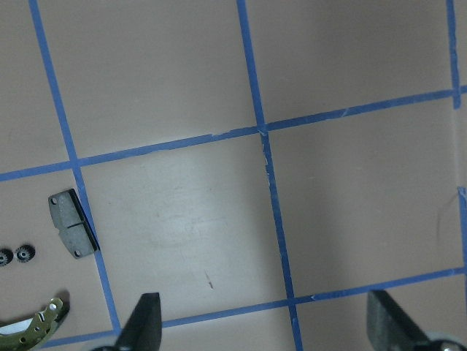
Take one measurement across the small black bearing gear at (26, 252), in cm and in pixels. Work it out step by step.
Physical span ≈ 2.4 cm
Endpoints: (17, 258), (33, 248)
Span in the image = √((33 - 17)² + (258 - 248)²) = 19 px
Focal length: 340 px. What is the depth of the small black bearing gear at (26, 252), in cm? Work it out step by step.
Depth = focal length · physical span / span in the image = 340 · 2.4 / 19 = 42.9 cm
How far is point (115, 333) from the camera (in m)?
0.468
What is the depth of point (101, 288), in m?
0.457
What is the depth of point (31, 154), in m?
0.429
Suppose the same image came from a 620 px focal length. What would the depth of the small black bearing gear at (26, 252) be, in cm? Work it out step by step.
Depth = focal length · physical span / span in the image = 620 · 2.4 / 19 = 78.3 cm
